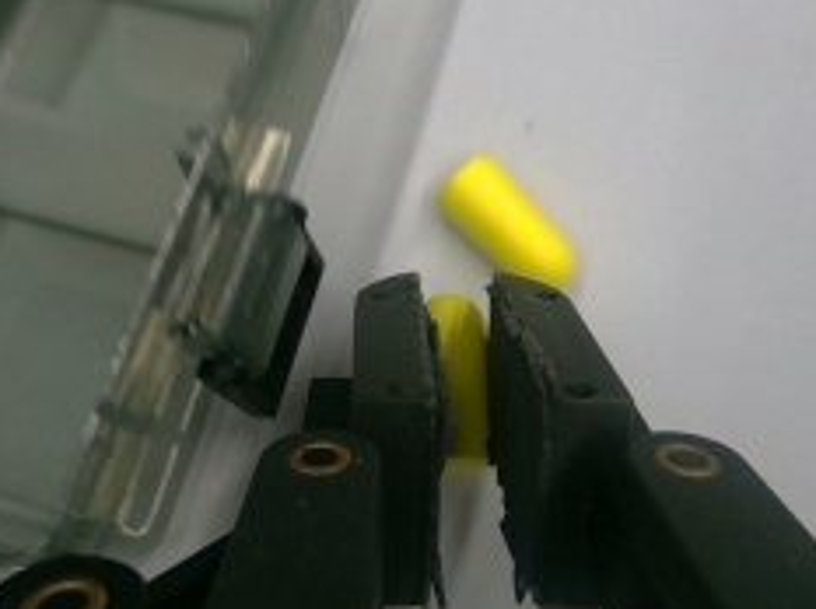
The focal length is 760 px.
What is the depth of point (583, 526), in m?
0.075
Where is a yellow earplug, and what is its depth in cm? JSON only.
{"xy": [488, 208], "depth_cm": 12.3}
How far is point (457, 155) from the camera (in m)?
0.139
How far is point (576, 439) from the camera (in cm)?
7.2
